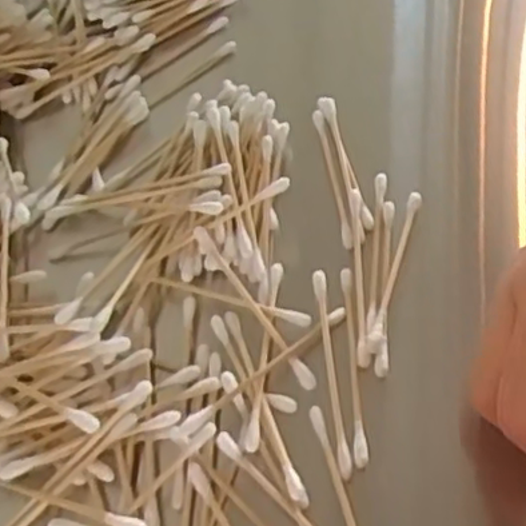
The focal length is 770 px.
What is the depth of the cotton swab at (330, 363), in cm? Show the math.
Edges: (317, 270), (346, 480)
Actual size ≈ 7.3 cm
Apparent size = sqrt((346 - 317)^2 + (480 - 270)^2) = 212 px
Distance from the camera = focal length * actual size / apparent size = 770 * 7.3 / 212 = 26.5 cm
